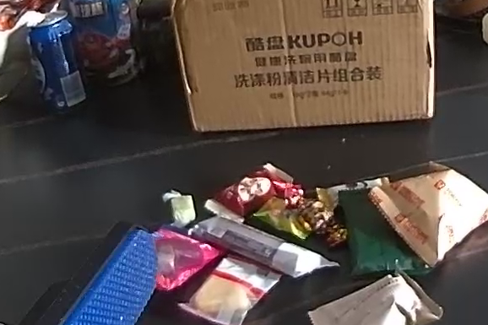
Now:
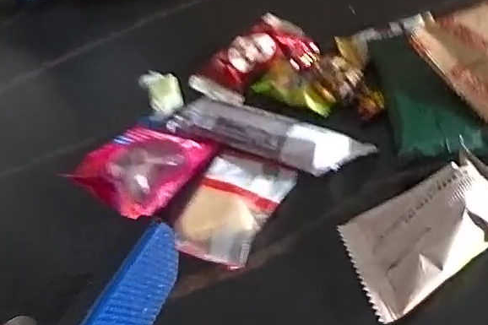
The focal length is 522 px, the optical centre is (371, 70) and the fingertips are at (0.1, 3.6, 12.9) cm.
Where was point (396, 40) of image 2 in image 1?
[359, 193]
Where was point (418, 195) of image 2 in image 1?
[363, 293]
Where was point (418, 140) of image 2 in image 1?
[367, 261]
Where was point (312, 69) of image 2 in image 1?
[298, 207]
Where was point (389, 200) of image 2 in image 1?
[344, 296]
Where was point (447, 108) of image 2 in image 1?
[390, 242]
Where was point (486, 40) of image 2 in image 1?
[421, 199]
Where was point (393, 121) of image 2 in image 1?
[351, 247]
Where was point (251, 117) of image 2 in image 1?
[251, 233]
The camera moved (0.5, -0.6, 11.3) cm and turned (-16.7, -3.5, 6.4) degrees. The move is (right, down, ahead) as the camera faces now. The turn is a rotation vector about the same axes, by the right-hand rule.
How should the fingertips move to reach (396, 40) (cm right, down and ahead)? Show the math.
Same point in image 1: (359, 193)
Lens distortion: small
Corrected for the turn = (359, 193) rotated by (16.7, 3.5, -6.4) degrees = (396, 38)
Parallax in y = 38 - 40 = -2 px, too small to triangulate
Depth ≈ 27.6 cm
Right of the camera = (x - centre x) × depth / focal length = (396 - 371) × 27.6 / 522 = 1.3 cm
Down from the camera = (y - centre y) × depth / focal length = (40 - 70) × 27.6 / 522 = -1.6 cm
Offset = (right, down, depth) - fingertips = (1.3, -1.6, 27.6) - (0.1, 3.6, 12.9) = (1.2, -5.2, 14.7) cm
Would the fingertips close on that exact spot? no
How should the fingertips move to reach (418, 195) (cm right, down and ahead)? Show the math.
Same point in image 1: (363, 293)
Lens distortion: too large to triangulate
Depth ≈ 19.7 cm
Right of the camera = (x - centre x) × depth / focal length = (418 - 371) × 19.7 / 522 = 1.8 cm
Down from the camera = (y - centre y) × depth / focal length = (195 - 70) × 19.7 / 522 = 4.7 cm
Offset = (right, down, depth) - fingertips = (1.8, 4.7, 19.7) - (0.1, 3.6, 12.9) = (1.7, 1.1, 6.8) cm
Would the fingertips close on that exact spot? no
